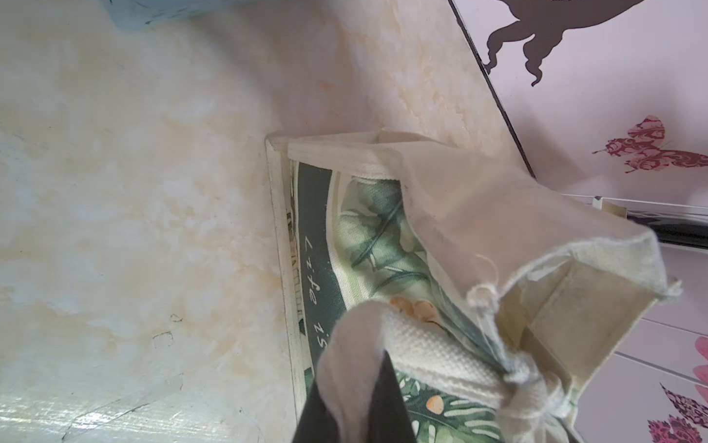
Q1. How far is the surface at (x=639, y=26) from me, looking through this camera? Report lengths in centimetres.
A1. 42.5 cm

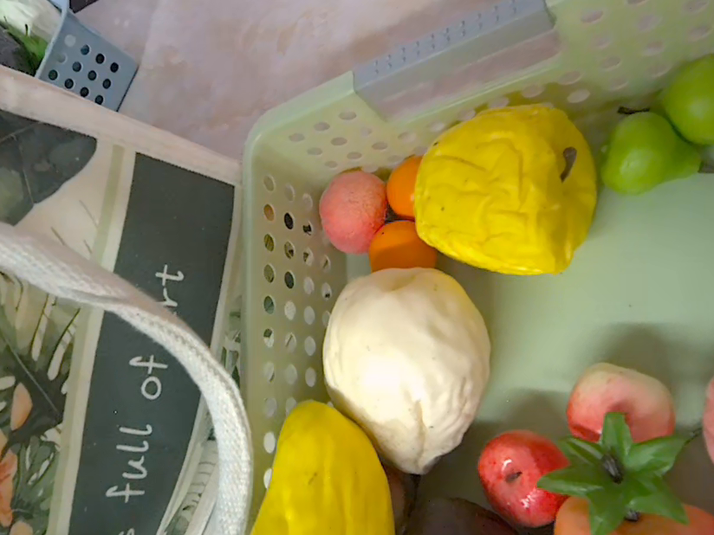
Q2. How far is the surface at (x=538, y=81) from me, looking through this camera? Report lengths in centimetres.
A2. 25.8 cm

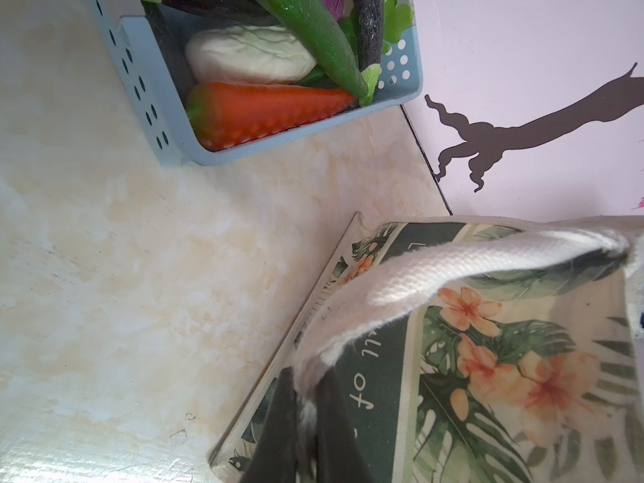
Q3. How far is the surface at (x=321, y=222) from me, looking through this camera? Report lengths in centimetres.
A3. 32.0 cm

